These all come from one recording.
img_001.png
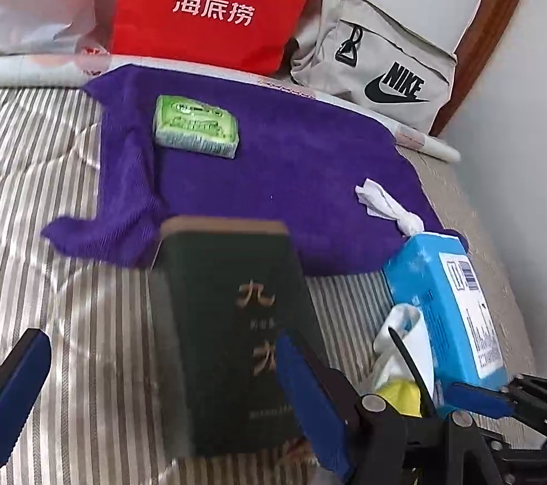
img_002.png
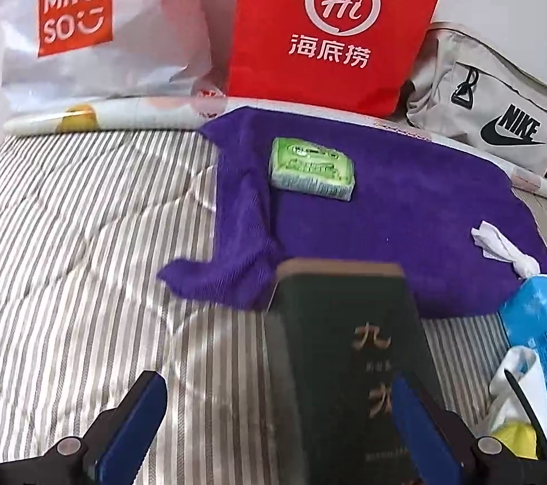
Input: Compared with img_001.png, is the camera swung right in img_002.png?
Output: No.
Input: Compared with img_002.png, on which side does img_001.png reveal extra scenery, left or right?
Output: Right.
